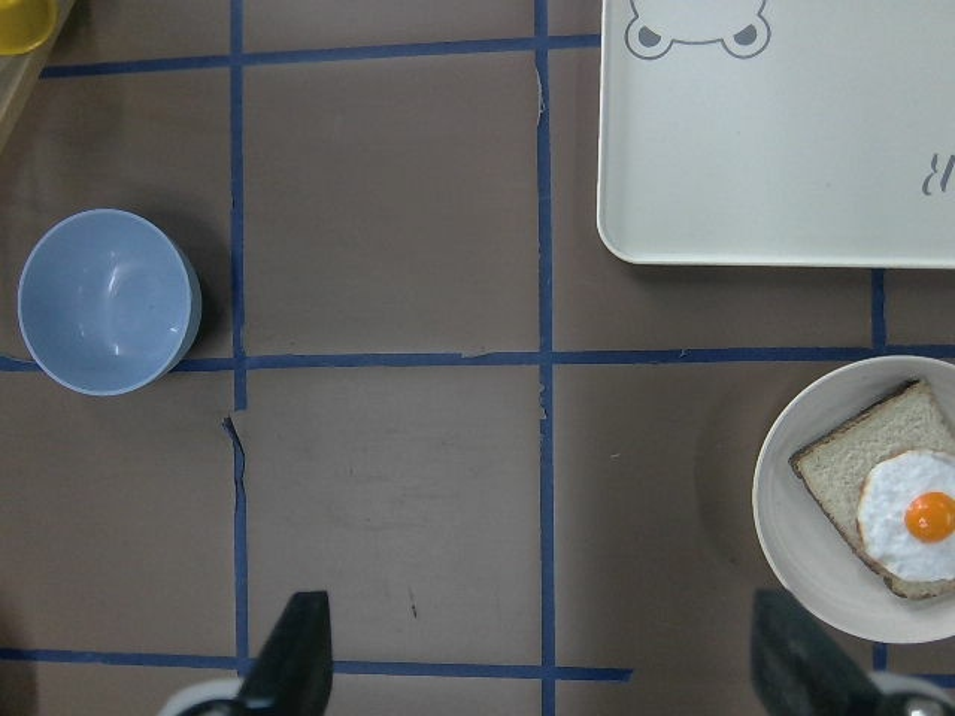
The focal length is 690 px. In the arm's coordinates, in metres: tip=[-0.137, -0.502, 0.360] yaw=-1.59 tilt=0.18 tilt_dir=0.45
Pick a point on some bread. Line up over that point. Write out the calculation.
Bread: pixel (906, 421)
Going straight down, the gripper lands at: (542, 457)
Offset right in the image ≈ 0.254 m
Offset up in the image ≈ 0.025 m
Image right, in the arm's axes = (cos(yaw), sin(yaw)) = (cos(-1.59), sin(-1.59)) = (-0.019, -1.000)
Image up, in the arm's axes = (-sin(yaw), cos(yaw)) = (1.000, -0.019)
Move = offset right * image right + offset up * image up = 0.254 * (-0.019, -1.000) + 0.025 * (1.000, -0.019) = (0.020, -0.254) m
Goal = tip + move = (-0.137, -0.502) + (0.020, -0.254) = (-0.117, -0.756) m
Length of the move = sqrt(0.020^2 + (-0.254)^2) = 0.255 m
Lined up to begin with (within 0.02 m)? 0.255 >= 0.02, so no
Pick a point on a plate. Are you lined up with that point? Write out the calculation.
Plate: pixel (803, 548)
Going straight down, the gripper lands at: (542, 457)
Offset right in the image ≈ 0.188 m
Offset up in the image ≈ -0.067 m
Image right, in the arm's axes = (cos(yaw), sin(yaw)) = (cos(-1.59), sin(-1.59)) = (-0.019, -1.000)
Image up, in the arm's axes = (-sin(yaw), cos(yaw)) = (1.000, -0.019)
Move = offset right * image right + offset up * image up = 0.188 * (-0.019, -1.000) + (-0.067) * (1.000, -0.019) = (-0.071, -0.187) m
Goal = tip + move = (-0.137, -0.502) + (-0.071, -0.187) = (-0.208, -0.689) m
Length of the move = sqrt((-0.071)^2 + (-0.187)^2) = 0.200 m
Lined up (within 0.02 m)? 0.200 >= 0.02, so no
